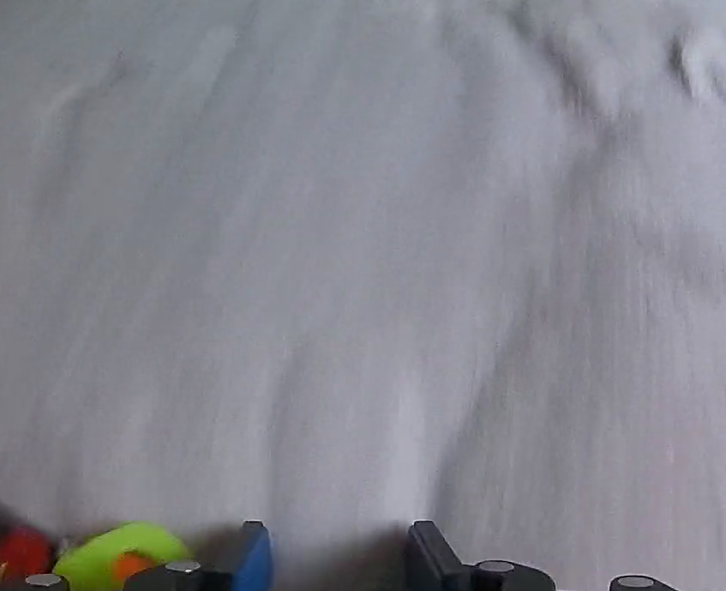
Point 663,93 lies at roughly 22.5 cm from the camera.
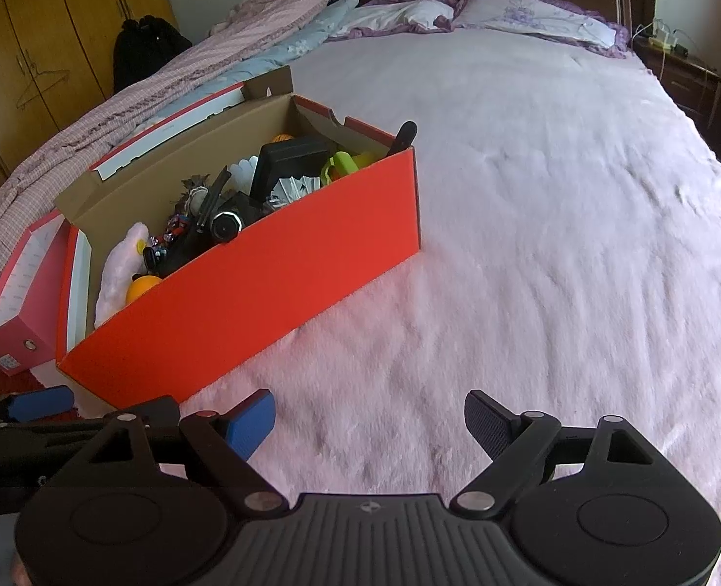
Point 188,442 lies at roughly 7.5 cm from the camera.
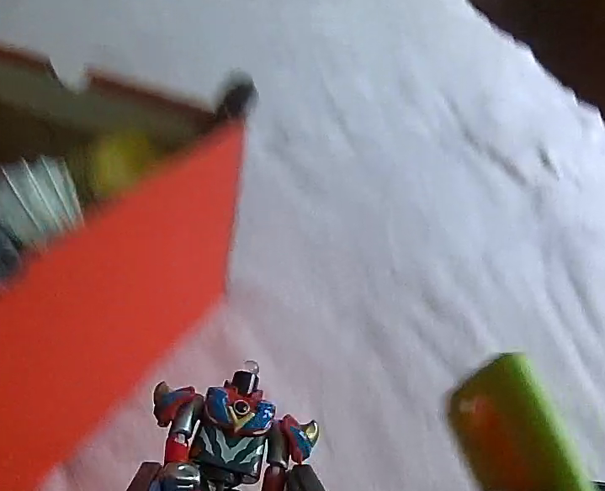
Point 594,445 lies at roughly 33.5 cm from the camera.
